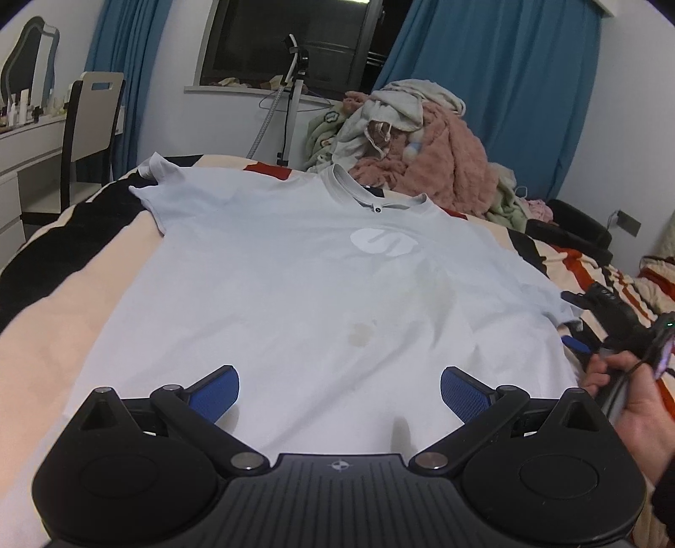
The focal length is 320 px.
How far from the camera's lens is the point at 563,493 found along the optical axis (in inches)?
1.62

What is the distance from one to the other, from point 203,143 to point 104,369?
1716 mm

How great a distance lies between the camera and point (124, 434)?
0.190 feet

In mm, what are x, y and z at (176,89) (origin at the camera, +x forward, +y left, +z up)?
(1311, 928, 1154)

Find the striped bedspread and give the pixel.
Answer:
(59, 295)

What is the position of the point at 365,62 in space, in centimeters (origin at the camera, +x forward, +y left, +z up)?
(143.3, -13.4, 132.0)

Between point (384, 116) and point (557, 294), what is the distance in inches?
38.01

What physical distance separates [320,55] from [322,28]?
0.606 ft

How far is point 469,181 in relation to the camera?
3.752 ft

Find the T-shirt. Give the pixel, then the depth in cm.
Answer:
[295, 287], 31.7 cm

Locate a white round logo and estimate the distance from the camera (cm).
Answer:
[385, 241], 46.7 cm

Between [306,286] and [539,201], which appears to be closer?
[306,286]

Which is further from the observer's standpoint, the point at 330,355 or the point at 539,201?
the point at 539,201

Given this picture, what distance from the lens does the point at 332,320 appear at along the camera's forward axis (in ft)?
0.951

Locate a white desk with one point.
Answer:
(25,143)

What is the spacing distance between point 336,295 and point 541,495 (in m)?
0.285

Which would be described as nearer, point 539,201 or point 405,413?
point 405,413

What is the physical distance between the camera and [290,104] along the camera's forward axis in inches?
46.56

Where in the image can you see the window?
(246, 42)

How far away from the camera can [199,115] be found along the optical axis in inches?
55.84

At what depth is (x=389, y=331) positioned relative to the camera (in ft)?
0.973

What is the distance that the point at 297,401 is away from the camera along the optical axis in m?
0.208

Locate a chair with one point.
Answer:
(91, 127)
